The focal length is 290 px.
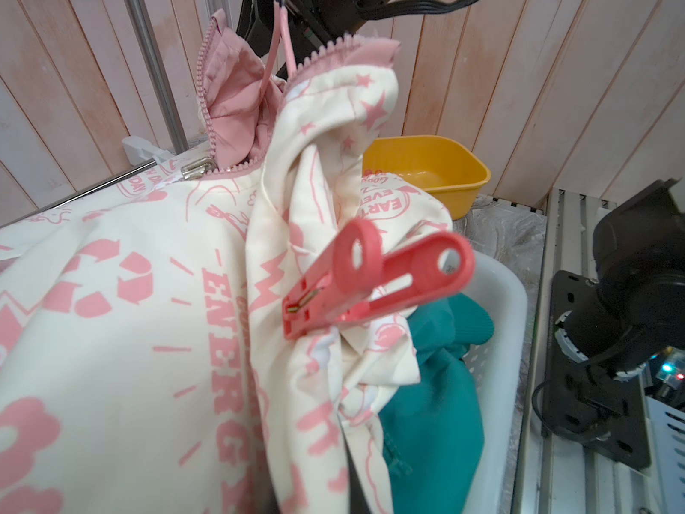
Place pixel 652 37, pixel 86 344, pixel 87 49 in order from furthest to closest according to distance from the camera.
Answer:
pixel 87 49 → pixel 652 37 → pixel 86 344

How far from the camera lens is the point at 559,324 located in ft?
1.06

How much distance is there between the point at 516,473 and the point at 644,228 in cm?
19.9

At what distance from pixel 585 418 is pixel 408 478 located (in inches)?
8.88

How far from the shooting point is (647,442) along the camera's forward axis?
252mm

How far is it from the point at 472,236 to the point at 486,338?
260mm

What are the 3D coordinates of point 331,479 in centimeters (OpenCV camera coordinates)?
(-0.3, 4.4, 6.0)

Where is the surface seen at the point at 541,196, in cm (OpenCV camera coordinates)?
(35.3, -10.0, 55.4)

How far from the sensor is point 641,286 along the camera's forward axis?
22.5 centimetres

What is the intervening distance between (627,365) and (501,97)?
0.41 meters

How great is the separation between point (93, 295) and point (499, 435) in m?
0.18

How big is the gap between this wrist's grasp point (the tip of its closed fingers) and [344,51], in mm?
122

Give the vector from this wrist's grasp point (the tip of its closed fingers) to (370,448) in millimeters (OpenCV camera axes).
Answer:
(19, 17, 17)

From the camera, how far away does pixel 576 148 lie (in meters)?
0.50

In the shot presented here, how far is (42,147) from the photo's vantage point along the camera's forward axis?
0.43 metres

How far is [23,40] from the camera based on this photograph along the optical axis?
38.7cm

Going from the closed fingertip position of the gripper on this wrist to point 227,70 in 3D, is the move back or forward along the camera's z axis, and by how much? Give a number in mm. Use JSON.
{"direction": "forward", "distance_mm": 104}

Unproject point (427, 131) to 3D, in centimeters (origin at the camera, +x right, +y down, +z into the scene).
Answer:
(16.2, -22.9, 58.5)

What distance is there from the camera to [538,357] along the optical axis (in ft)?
1.02

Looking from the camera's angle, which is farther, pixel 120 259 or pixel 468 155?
pixel 468 155

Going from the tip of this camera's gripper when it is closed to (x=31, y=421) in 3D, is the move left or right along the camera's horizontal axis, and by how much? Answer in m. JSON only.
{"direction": "left", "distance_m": 0.068}

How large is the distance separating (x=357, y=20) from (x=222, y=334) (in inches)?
8.52

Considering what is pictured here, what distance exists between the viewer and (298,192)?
95 millimetres

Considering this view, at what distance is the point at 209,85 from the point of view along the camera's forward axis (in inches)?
7.89

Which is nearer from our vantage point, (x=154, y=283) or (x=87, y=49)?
(x=154, y=283)

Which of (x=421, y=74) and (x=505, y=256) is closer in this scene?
(x=505, y=256)

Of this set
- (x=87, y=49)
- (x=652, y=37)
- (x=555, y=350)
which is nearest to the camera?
(x=555, y=350)
